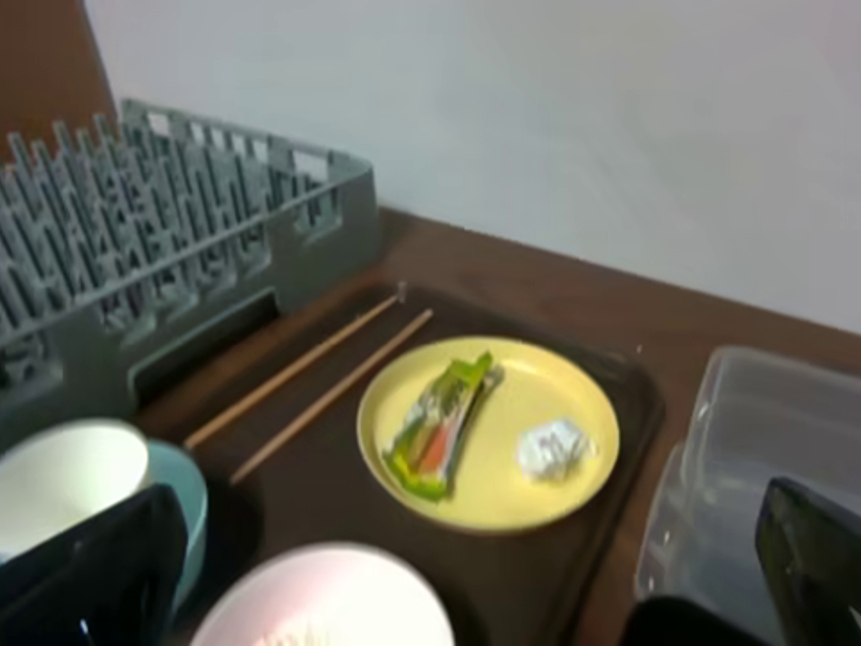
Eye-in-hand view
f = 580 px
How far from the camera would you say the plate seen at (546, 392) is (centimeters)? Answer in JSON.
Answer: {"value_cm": 46.3}
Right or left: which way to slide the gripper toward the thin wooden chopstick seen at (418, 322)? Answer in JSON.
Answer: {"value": "left"}
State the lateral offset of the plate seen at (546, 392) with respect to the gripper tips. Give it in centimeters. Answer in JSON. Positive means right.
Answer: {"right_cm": 6.7}
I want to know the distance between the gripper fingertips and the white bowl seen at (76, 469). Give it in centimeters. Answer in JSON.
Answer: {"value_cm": 27.4}
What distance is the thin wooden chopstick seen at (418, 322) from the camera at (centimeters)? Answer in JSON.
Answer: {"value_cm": 53.7}
